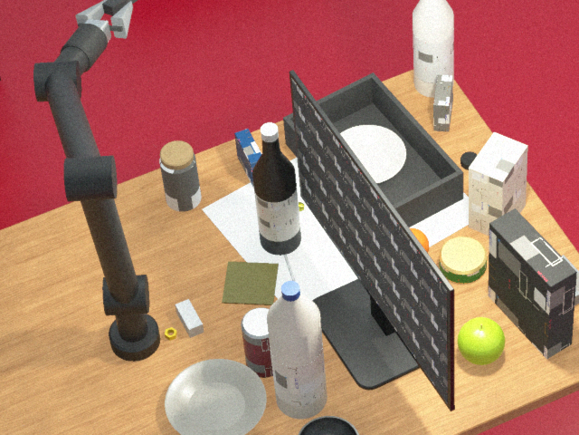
**Question:** So how far away from us is the plate at [376, 149] in this picture (feet)? Leave out the unit.
**Answer:** 13

**Question:** How far away does the tile at [250, 283] sit from the point where this was shot (feet)? Leave out the unit.
**Answer:** 12

**Question:** From the camera, how far is the box at [442, 103] (feet)? Leave out the unit.
**Answer:** 13

**Question:** how far away is the can at [462, 260] from the plate at [376, 149]
(Unit: feet) Leave out the unit.
**Answer:** 1

**Question:** Depth to point [22, 55], please. (Unit: feet) Leave out the unit.
**Answer:** 17

**Question:** Estimate the real-world distance between point [96, 422] and the box at [442, 103]. (Unit: feet) Leave out the unit.
**Answer:** 3

**Question:** Is the camera more than 7 feet away from the can at [462, 260]?
**Answer:** yep

**Question:** hey which is further back, point [263, 14] or point [479, 252]
**Answer:** point [263, 14]

